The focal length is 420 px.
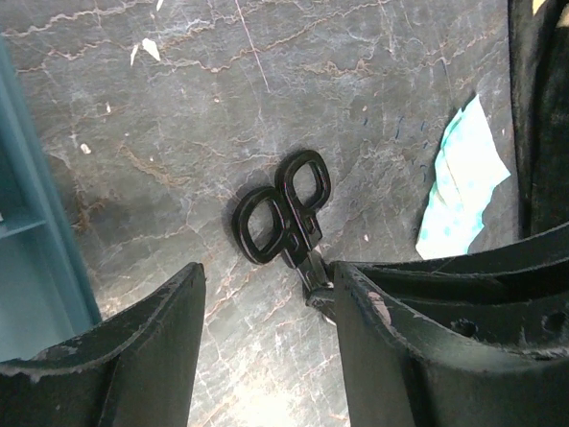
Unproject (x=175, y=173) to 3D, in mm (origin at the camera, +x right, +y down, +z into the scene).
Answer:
(-42, -16, 159)

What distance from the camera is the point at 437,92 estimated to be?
0.27 meters

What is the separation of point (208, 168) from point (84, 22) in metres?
0.07

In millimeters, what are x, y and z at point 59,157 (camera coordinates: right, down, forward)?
(-72, -18, 131)

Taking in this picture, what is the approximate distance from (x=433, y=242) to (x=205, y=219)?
0.19 metres

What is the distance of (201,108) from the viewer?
6.38 inches

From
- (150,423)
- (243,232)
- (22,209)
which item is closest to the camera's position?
(150,423)

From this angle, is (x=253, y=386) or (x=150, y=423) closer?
(x=150, y=423)

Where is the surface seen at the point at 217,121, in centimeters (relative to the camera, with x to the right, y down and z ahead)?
(-2.7, -3.7, 16.8)

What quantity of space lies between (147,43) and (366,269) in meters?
0.14

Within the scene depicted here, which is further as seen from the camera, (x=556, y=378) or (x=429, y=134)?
(x=429, y=134)

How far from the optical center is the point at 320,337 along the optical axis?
23.6 centimetres

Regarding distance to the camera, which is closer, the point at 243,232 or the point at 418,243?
the point at 243,232

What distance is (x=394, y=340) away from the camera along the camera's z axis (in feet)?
0.26

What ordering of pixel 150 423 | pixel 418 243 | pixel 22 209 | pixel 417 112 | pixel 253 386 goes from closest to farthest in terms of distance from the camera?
pixel 150 423
pixel 22 209
pixel 253 386
pixel 417 112
pixel 418 243

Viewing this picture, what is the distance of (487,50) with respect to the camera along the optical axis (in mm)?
310

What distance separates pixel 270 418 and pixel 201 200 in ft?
0.42

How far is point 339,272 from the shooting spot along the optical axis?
0.13m

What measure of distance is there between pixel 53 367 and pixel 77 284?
0.08 metres

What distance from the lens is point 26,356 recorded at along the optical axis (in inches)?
5.27

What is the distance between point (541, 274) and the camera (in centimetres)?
15.3

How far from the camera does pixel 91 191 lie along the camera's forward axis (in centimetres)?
13.9

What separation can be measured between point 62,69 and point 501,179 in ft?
1.11
